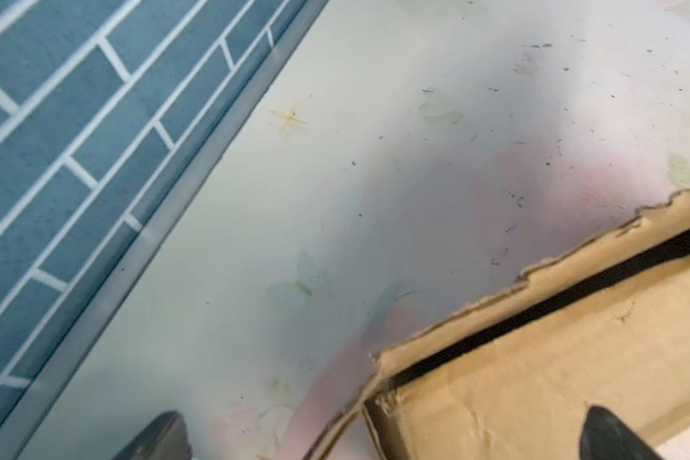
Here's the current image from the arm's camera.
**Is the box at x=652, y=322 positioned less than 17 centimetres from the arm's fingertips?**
Yes.

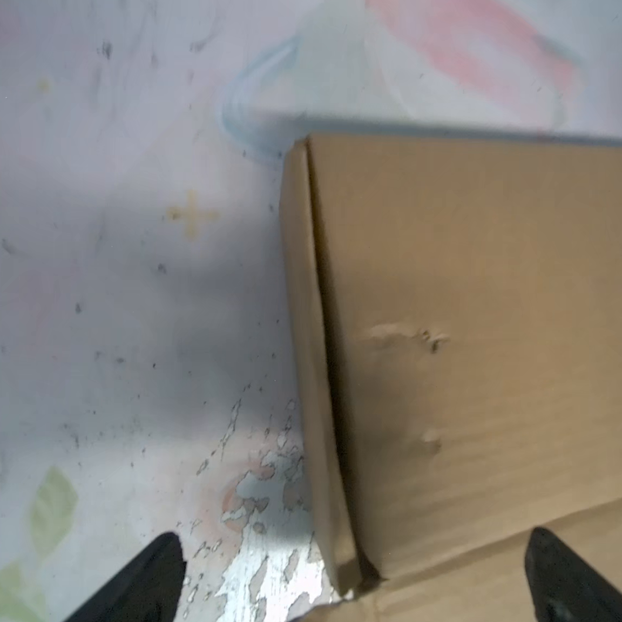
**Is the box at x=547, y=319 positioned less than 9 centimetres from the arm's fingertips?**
No.

